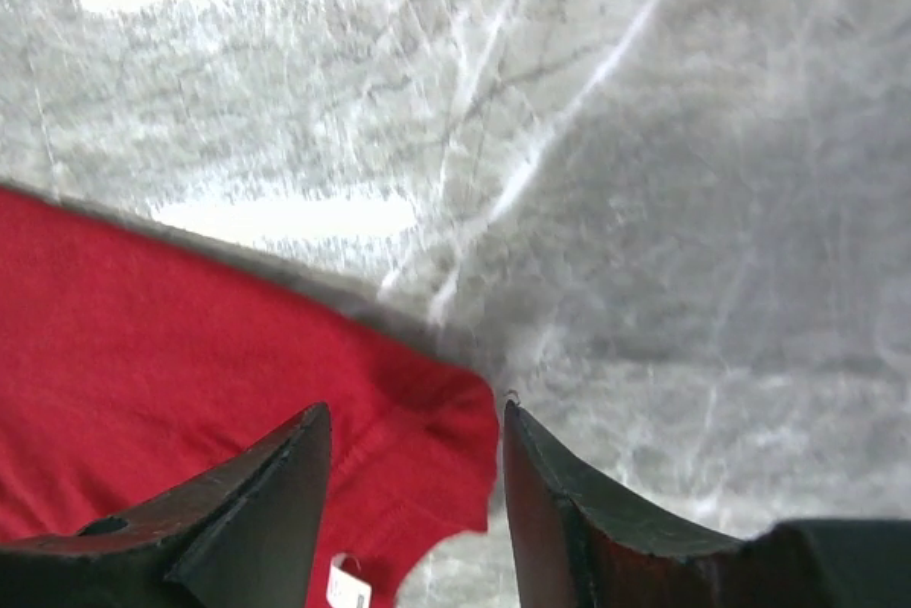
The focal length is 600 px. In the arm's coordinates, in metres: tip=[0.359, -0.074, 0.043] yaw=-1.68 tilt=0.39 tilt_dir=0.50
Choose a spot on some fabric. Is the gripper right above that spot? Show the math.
Fabric: pixel (110, 363)
Going straight down, the gripper lands at: (438, 361)
Offset right in the image ≈ -0.115 m
Offset up in the image ≈ -0.018 m
Image right, in the arm's axes = (cos(yaw), sin(yaw)) = (cos(-1.68), sin(-1.68)) = (-0.109, -0.994)
Image up, in the arm's axes = (-sin(yaw), cos(yaw)) = (0.994, -0.109)
Move = offset right × image right + offset up × image up = -0.115 × (-0.109, -0.994) + (-0.018) × (0.994, -0.109) = (-0.005, 0.116) m
Target = tip + move = (0.359, -0.074) + (-0.005, 0.116) = (0.354, 0.042) m
Length of the move = √((-0.005)² + 0.116²) = 0.116 m
Lined up (within 0.02 m)? 0.116 ≥ 0.02, so no
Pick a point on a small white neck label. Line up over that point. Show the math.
Small white neck label: pixel (348, 595)
Going straight down, the gripper lands at: (438, 361)
Offset right in the image ≈ -0.036 m
Offset up in the image ≈ -0.113 m
Image right, in the arm's axes = (cos(yaw), sin(yaw)) = (cos(-1.68), sin(-1.68)) = (-0.109, -0.994)
Image up, in the arm's axes = (-sin(yaw), cos(yaw)) = (0.994, -0.109)
Move = offset right × image right + offset up × image up = -0.036 × (-0.109, -0.994) + (-0.113) × (0.994, -0.109) = (-0.108, 0.048) m
Target = tip + move = (0.359, -0.074) + (-0.108, 0.048) = (0.251, -0.026) m
Length of the move = √((-0.108)² + 0.048²) = 0.118 m
Lined up already (within 0.02 m)? 0.118 ≥ 0.02, so no
